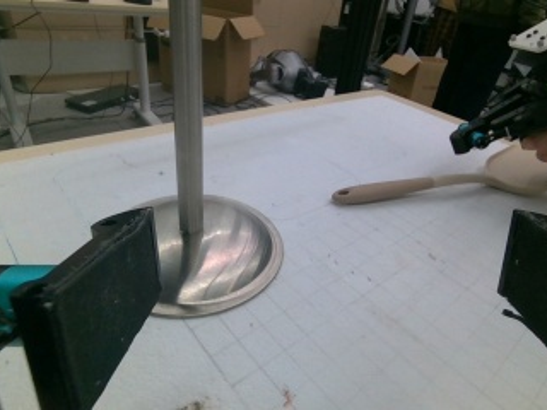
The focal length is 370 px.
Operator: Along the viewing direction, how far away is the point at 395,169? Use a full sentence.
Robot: From where the picture was taken, the point at 395,169 is about 47.3 cm away.
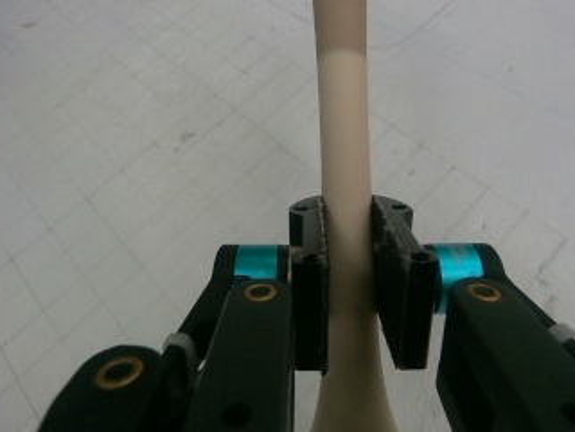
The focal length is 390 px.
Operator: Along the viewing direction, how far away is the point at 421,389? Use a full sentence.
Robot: From where the picture was taken, the point at 421,389 is about 15.0 cm away.
